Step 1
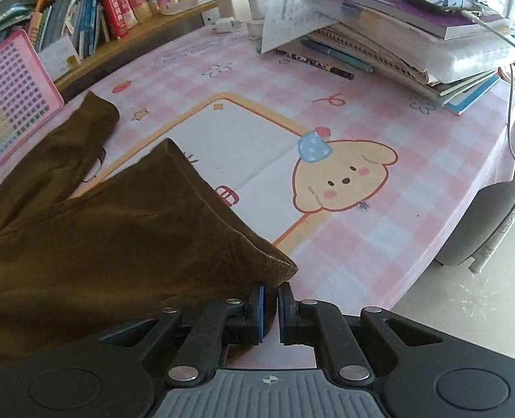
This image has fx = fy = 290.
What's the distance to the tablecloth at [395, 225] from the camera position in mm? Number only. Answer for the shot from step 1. 189
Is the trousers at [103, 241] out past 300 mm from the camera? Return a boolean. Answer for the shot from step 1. false
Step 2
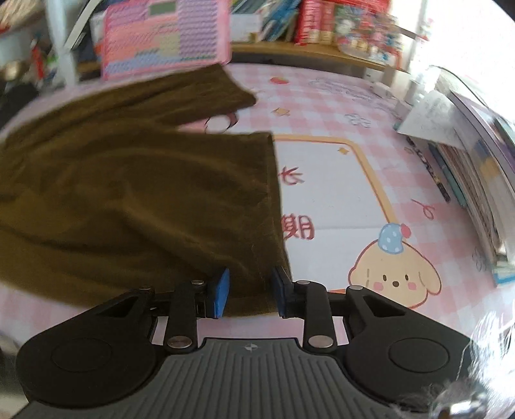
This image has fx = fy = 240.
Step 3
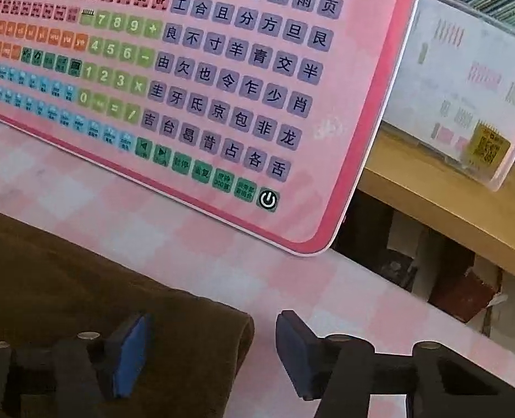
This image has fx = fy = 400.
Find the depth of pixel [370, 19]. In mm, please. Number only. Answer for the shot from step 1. 230
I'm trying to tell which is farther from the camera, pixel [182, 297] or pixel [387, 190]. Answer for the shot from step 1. pixel [387, 190]
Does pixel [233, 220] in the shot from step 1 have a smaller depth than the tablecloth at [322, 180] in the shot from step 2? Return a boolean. true
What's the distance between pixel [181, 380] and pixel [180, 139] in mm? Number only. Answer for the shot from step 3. 119
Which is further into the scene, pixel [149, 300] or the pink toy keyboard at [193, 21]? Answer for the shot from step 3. pink toy keyboard at [193, 21]
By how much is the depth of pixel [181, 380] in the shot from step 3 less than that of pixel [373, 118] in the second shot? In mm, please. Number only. 219
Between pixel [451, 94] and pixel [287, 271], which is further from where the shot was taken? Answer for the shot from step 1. pixel [451, 94]
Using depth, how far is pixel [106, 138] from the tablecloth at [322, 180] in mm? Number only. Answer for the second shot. 260
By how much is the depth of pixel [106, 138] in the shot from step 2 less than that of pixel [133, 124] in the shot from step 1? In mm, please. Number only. 80
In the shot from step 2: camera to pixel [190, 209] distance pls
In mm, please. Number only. 186
